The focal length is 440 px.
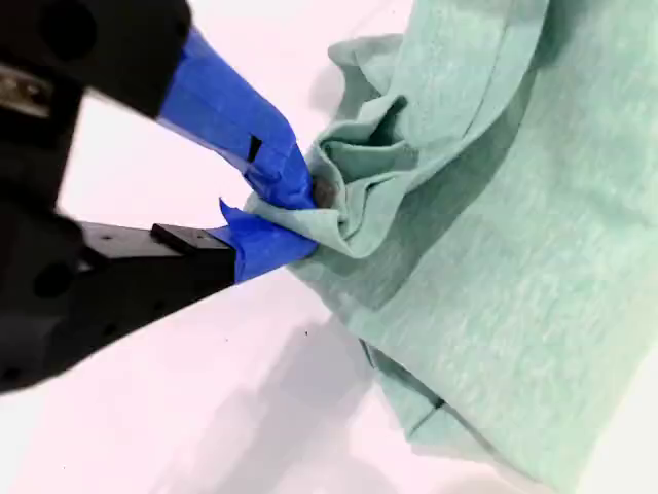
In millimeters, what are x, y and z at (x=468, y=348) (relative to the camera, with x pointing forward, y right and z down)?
(145, 38, 39)

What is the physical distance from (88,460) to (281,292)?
0.493ft

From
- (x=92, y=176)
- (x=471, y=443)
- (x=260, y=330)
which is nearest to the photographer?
(x=471, y=443)

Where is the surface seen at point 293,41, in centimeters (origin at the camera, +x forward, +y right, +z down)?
(28.1, -3.7, -13.6)

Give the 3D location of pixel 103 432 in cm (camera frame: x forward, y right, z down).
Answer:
(24.7, -13.5, 11.6)

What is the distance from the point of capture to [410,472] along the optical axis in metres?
0.16

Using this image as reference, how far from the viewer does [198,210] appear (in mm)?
272

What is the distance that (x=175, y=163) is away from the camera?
11.90 inches

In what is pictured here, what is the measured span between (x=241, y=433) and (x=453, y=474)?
3.84 inches

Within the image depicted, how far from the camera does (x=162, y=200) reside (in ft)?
0.96

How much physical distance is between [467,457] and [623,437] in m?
0.05

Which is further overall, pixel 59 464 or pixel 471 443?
pixel 59 464

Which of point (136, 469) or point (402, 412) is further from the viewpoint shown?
point (136, 469)

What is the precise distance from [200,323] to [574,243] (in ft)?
0.61

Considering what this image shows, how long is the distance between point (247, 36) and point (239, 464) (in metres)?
0.29

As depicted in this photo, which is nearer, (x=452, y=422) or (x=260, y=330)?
(x=452, y=422)

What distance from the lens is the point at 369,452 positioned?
0.551ft

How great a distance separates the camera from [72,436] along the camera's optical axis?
259 mm

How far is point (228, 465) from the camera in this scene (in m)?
0.20

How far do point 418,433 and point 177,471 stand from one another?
0.13 metres

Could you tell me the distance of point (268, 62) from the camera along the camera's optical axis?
11.33 inches

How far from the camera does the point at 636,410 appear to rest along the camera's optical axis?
0.434 ft

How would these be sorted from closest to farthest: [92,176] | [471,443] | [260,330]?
[471,443]
[260,330]
[92,176]
